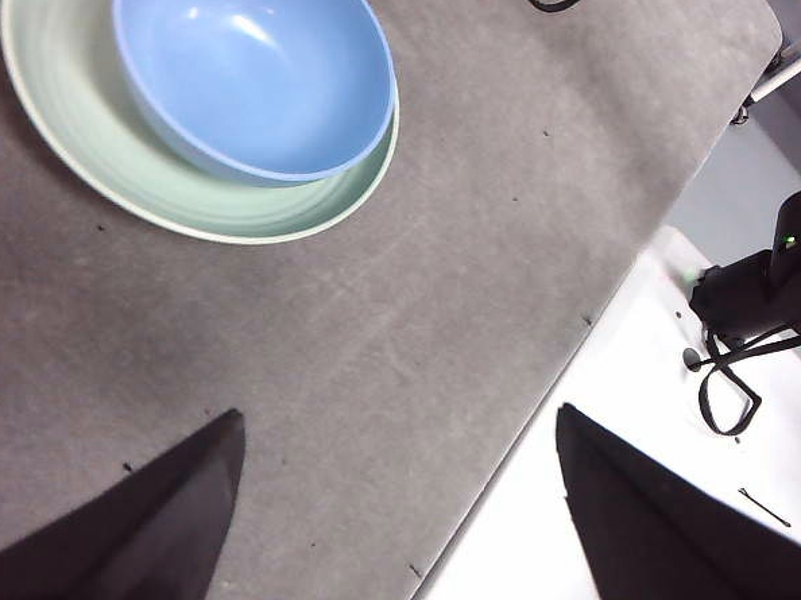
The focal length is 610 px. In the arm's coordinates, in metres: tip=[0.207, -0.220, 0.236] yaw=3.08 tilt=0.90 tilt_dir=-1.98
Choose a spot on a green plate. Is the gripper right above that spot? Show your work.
Green plate: pixel (55, 6)
Going straight down, the gripper lands at: (228, 523)
Gap right in the image: about -0.128 m
Gap up in the image: about 0.243 m
Image right, in the arm's axes = (cos(yaw), sin(yaw)) = (cos(3.08), sin(3.08)) = (-0.998, 0.062)
Image up, in the arm's axes = (-sin(yaw), cos(yaw)) = (-0.062, -0.998)
Move = gap right * image right + gap up * image up = -0.128 * (-0.998, 0.062) + 0.243 * (-0.062, -0.998) = (0.113, -0.250) m
Goal = tip + move = (0.207, -0.220) + (0.113, -0.250) = (0.320, -0.470) m
Distance to move = sqrt(0.113^2 + (-0.250)^2) = 0.274 m
Lined up (within 0.02 m)? 0.274 >= 0.02, so no
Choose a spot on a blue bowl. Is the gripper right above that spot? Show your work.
Blue bowl: pixel (255, 54)
Going straight down, the gripper lands at: (228, 523)
Gap right in the image: about -0.023 m, after correcting for the viewing angle (in raw pixels, the point is right of the landing spot)
Gap up in the image: about 0.276 m
Image right, in the arm's axes = (cos(yaw), sin(yaw)) = (cos(3.08), sin(3.08)) = (-0.998, 0.062)
Image up, in the arm's axes = (-sin(yaw), cos(yaw)) = (-0.062, -0.998)
Move = gap right * image right + gap up * image up = -0.023 * (-0.998, 0.062) + 0.276 * (-0.062, -0.998) = (0.006, -0.277) m
Goal = tip + move = (0.207, -0.220) + (0.006, -0.277) = (0.213, -0.497) m
Distance to move = sqrt(0.006^2 + (-0.277)^2) = 0.277 m
Lined up (within 0.02 m)? 0.277 >= 0.02, so no
